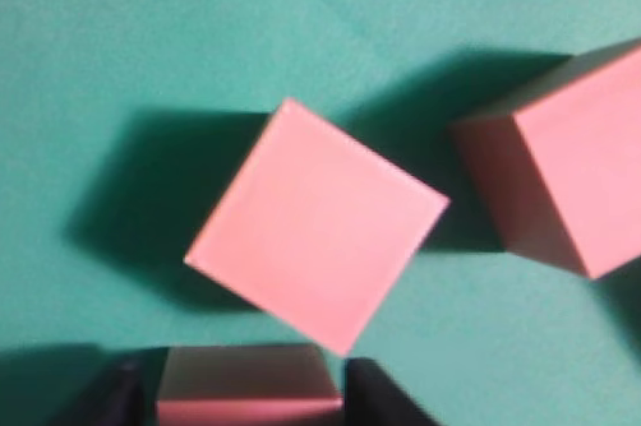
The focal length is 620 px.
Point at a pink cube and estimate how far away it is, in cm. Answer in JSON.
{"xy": [319, 223], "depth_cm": 9.9}
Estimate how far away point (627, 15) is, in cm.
12.8
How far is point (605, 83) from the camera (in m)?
0.100
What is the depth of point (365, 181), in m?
0.098
